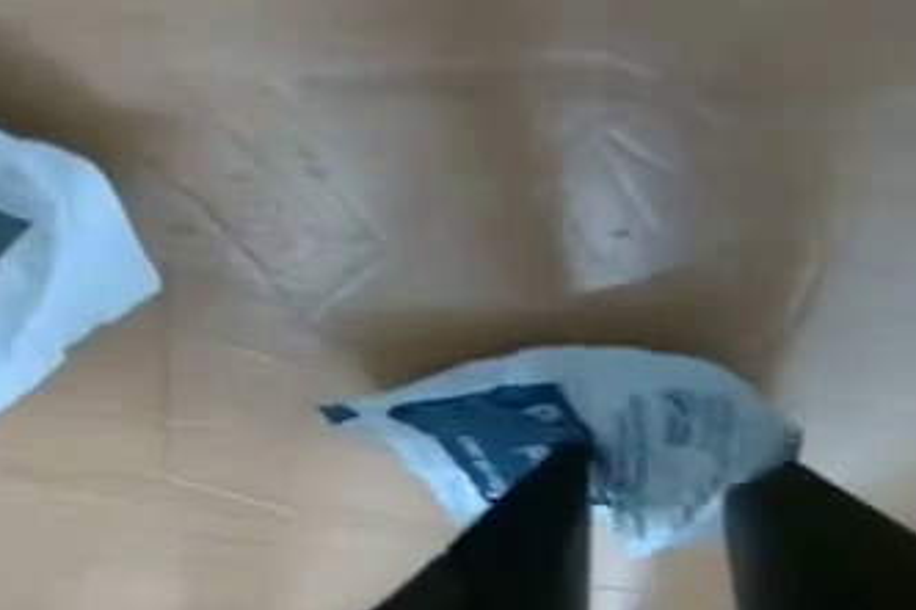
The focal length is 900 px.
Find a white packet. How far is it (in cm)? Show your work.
Location: (682, 429)
Edge pixels: (368, 397), (758, 475)
Size in pixels = sqrt((758 - 368)^2 + (475 - 397)^2) = 398 px
Physical size: about 4.4 cm
Distance = focal length * physical size / size in pixels = 900 * 4.4 / 398 = 9.9 cm
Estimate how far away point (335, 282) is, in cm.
8.3
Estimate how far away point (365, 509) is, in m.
0.131
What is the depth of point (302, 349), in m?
0.093
